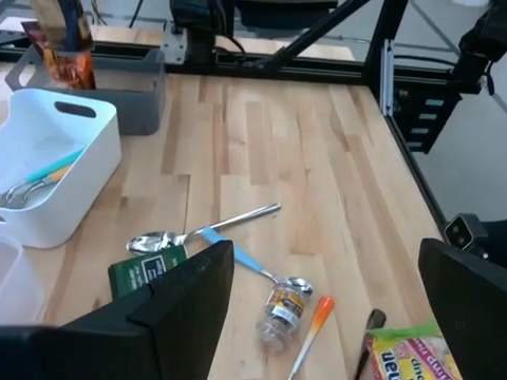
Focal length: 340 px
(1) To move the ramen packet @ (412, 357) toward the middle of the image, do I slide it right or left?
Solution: left
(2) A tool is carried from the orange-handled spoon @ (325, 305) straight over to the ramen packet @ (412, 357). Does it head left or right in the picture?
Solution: right
